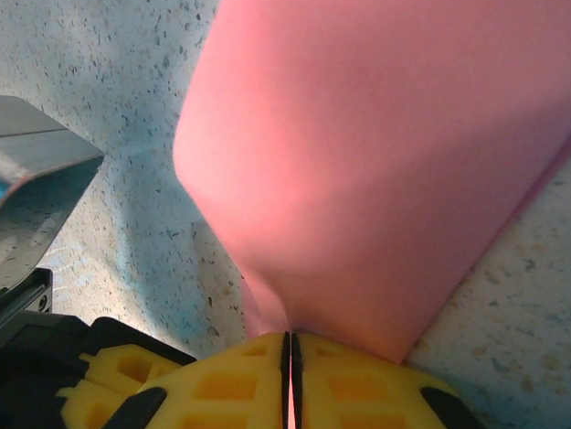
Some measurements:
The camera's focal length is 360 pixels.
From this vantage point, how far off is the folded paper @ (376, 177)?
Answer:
0.061 m.
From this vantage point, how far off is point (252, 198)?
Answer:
0.084 m.
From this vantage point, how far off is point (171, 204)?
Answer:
0.125 m.
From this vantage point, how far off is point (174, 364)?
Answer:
0.119 m.
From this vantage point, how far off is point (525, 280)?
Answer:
0.054 m.
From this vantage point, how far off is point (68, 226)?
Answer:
0.224 m.
